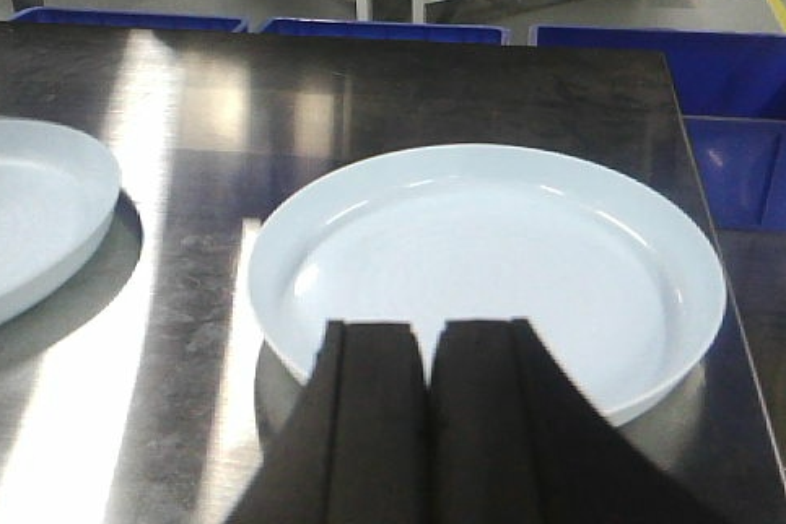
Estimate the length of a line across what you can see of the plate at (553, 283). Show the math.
Actual span ~ 18.0 cm
Endpoints: (255, 243), (723, 306)
Apparent span = sqrt((723 - 255)**2 + (306 - 243)**2) = 472 px
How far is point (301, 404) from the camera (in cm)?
9.6
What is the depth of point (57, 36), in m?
0.60
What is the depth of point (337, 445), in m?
0.09
